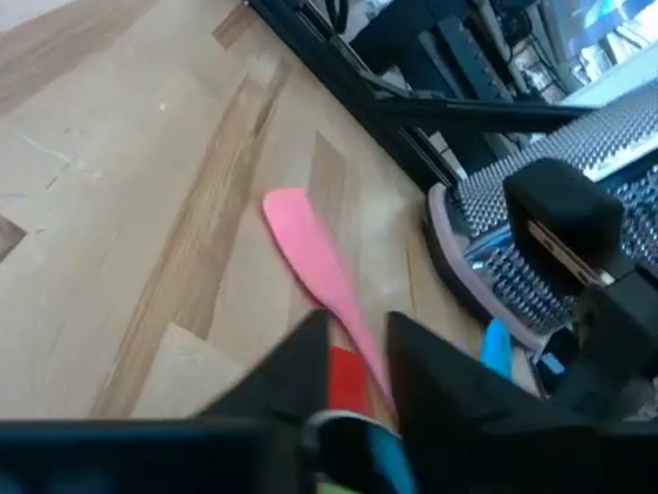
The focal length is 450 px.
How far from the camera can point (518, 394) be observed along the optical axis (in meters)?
0.066

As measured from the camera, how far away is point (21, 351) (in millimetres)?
94

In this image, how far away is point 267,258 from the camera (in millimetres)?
181

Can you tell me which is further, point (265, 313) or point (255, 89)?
point (255, 89)

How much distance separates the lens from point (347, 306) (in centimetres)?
20.5

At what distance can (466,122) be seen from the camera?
0.384m

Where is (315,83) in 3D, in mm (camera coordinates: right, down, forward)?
(-10, -126, 343)

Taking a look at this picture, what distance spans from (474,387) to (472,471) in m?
0.012

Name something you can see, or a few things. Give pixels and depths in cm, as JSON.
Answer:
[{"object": "pink spatula", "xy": [295, 239], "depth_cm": 20.2}]

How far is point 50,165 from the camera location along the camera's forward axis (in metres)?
0.124

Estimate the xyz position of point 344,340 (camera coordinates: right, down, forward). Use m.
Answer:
(0.007, 0.041, 0.193)

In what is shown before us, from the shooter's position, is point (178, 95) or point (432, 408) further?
point (178, 95)

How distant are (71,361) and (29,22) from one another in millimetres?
119

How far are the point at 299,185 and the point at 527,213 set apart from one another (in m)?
0.112

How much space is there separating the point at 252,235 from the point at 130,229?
5.6 centimetres

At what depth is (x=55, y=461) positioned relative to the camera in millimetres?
35

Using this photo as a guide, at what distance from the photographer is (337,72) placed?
0.355 metres

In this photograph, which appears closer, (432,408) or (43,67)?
(432,408)
